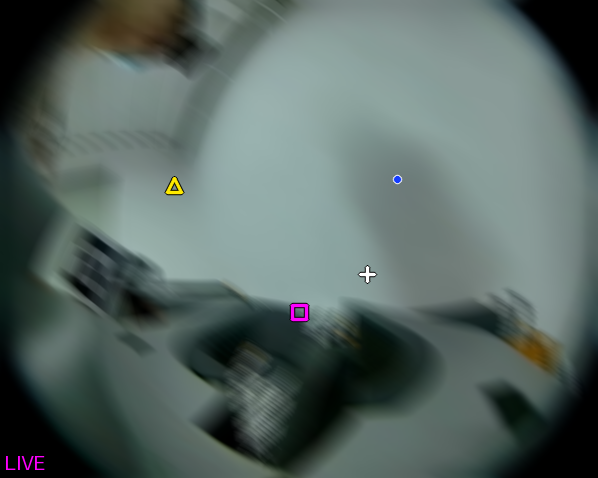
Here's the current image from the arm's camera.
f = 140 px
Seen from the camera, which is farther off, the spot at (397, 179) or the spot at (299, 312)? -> The spot at (299, 312)
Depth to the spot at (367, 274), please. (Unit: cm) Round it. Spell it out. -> Forty-three centimetres
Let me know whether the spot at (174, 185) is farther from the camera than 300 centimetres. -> No
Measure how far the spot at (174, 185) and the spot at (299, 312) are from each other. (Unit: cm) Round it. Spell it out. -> Two hundred eleven centimetres
